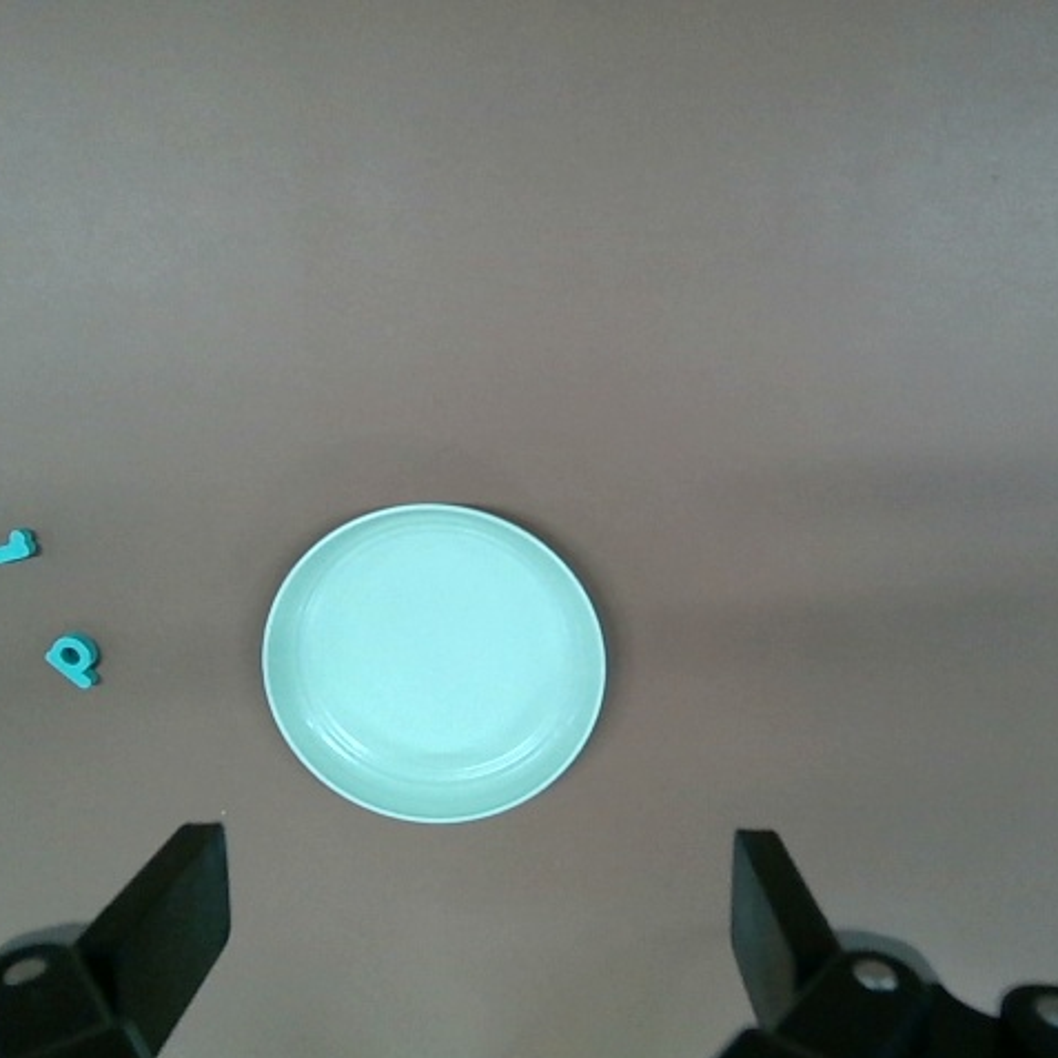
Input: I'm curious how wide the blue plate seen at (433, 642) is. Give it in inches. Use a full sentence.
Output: Side to side, the width of the blue plate seen at (433, 642) is about 7.8 in.
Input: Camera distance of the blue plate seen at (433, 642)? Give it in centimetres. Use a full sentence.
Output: The distance from the camera to the blue plate seen at (433, 642) is 51.5 cm.
